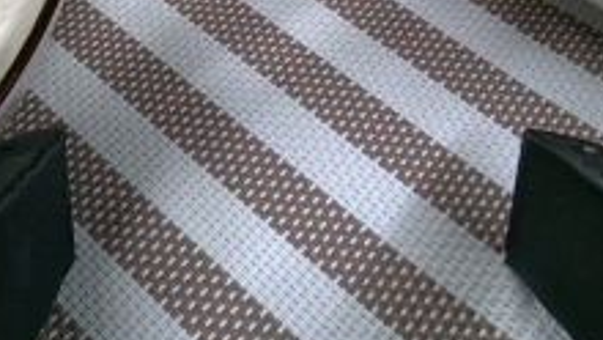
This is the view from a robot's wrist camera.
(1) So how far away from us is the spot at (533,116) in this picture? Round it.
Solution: 5 inches
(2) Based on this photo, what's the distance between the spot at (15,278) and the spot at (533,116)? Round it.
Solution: 4 inches
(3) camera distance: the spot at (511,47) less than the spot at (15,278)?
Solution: no
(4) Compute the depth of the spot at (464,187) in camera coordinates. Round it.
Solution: 4 inches
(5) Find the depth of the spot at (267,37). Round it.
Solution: 5 inches
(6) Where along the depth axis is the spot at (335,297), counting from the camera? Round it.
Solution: 4 inches
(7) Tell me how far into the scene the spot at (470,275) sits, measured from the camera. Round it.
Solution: 4 inches
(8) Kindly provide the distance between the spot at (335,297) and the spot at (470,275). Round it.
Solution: 1 inch
